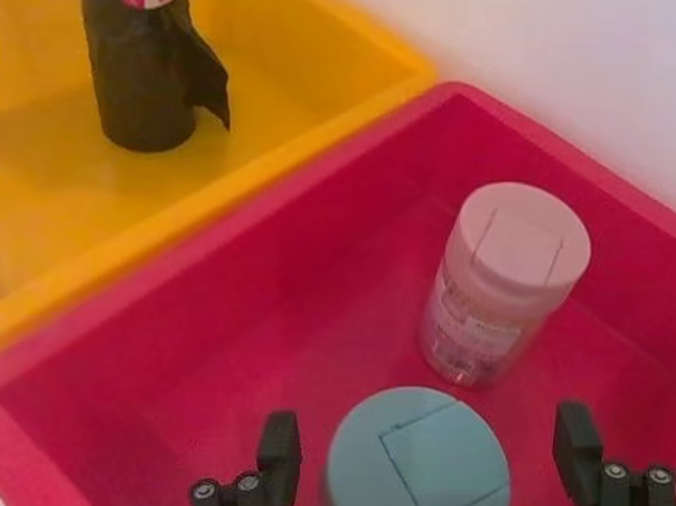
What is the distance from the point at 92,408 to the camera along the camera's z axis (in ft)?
0.699

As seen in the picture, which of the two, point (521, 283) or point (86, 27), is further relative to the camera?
point (86, 27)

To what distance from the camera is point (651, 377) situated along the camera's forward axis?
27.0cm

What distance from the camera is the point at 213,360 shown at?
0.257 meters

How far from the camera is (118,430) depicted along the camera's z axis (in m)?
0.234

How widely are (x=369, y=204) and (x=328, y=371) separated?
3.07 inches

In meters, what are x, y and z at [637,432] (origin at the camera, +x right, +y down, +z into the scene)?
(0.131, 0.078, 0.250)

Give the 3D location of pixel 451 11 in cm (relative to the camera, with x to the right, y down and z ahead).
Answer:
(5.7, -12.0, 30.7)

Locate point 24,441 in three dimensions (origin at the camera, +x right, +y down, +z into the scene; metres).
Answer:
(-0.082, 0.050, 0.165)

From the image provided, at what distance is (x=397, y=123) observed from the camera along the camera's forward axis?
265 mm

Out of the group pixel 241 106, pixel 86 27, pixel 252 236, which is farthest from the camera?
pixel 241 106

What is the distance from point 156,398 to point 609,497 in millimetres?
173

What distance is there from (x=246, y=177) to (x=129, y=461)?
0.376ft

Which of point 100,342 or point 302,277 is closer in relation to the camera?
point 100,342

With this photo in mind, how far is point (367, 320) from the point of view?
0.277 metres

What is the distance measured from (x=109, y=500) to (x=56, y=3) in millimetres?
238

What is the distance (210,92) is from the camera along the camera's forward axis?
320 millimetres

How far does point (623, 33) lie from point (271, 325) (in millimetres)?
197

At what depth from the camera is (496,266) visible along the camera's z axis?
0.204m

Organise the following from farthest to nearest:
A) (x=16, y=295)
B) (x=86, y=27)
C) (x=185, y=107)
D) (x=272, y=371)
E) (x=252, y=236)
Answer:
(x=185, y=107) > (x=86, y=27) > (x=272, y=371) > (x=252, y=236) > (x=16, y=295)

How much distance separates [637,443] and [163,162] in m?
0.265

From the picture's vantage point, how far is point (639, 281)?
0.265m

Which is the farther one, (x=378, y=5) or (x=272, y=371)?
(x=378, y=5)
